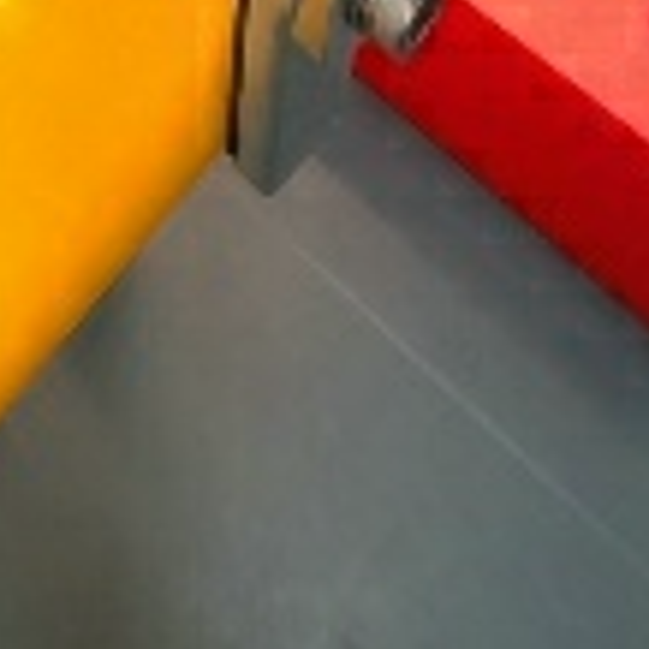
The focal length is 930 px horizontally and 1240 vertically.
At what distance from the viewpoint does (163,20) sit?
138 mm

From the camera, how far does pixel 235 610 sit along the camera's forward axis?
262 mm

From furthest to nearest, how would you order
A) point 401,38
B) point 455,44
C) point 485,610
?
point 455,44, point 485,610, point 401,38

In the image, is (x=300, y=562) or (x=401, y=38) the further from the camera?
(x=300, y=562)

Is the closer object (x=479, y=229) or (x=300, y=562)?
(x=300, y=562)

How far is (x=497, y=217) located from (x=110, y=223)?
0.723 ft

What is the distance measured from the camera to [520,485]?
293 millimetres

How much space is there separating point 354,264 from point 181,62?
0.180 m

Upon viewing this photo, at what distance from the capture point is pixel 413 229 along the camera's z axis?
1.060 ft

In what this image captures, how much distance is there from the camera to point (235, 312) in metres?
0.298

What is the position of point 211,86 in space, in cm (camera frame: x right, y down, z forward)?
(-1.7, -2.7, 13.8)

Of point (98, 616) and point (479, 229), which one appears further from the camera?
point (479, 229)

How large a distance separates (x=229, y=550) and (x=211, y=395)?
0.037 metres

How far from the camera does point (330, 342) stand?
0.300 m

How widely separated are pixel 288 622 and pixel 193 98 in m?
0.154

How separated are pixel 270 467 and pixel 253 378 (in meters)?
0.023

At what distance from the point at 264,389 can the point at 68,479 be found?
0.063 meters

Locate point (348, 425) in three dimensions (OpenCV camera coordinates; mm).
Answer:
(6, 22, 290)

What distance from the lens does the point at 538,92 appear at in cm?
30.0

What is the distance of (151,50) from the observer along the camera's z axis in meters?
0.136

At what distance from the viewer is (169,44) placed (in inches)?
5.39

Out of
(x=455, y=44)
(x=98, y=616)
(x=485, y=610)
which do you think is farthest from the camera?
(x=455, y=44)

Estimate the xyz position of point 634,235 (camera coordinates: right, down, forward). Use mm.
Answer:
(92, -21, 307)
